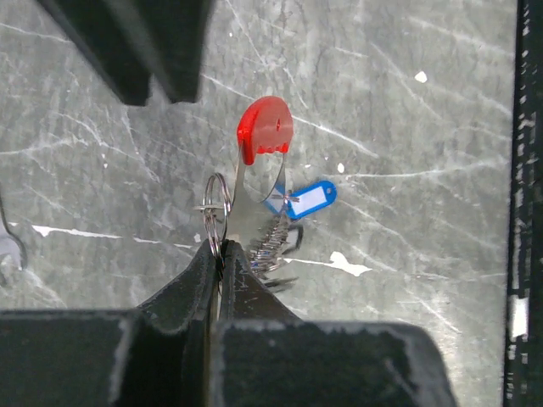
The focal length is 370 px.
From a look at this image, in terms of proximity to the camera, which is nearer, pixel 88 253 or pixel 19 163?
pixel 88 253

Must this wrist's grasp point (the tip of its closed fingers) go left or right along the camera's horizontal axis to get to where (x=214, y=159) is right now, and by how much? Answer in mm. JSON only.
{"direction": "left", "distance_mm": 35}

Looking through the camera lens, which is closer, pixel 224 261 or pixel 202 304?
pixel 202 304

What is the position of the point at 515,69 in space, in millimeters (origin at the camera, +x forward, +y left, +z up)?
(325, -204, 113)

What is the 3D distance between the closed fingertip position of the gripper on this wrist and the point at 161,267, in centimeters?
20.5

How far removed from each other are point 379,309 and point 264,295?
242 mm

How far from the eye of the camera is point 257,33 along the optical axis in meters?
0.357

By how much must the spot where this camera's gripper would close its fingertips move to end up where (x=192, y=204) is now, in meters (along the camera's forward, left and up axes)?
(0.189, 0.055, 0.017)

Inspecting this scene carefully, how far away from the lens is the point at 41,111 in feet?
1.220

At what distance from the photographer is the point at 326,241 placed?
0.319m

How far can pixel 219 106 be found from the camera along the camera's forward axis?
0.350 m

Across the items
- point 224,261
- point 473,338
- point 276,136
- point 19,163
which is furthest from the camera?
point 19,163

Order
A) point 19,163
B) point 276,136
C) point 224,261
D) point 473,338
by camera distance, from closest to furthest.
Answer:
point 224,261 < point 276,136 < point 473,338 < point 19,163

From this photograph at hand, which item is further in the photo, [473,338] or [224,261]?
[473,338]

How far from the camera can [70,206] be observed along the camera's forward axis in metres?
0.351

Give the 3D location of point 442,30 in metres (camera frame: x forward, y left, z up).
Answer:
(0.337, -0.151, 0.153)

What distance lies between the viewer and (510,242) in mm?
305

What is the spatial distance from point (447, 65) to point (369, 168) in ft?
0.372

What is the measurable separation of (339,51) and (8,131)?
0.355 meters

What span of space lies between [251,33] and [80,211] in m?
0.244

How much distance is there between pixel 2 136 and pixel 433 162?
1.422ft

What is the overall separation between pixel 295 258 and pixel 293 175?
7.4cm

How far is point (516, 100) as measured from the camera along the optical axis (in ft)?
1.054

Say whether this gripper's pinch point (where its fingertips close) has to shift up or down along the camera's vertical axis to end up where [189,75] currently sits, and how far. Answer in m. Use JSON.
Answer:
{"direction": "up", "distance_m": 0.065}

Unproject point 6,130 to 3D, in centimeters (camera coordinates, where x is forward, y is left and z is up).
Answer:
(37.3, 28.9, 8.0)

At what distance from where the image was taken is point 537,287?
0.973 feet

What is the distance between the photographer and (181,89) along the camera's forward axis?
13.0cm
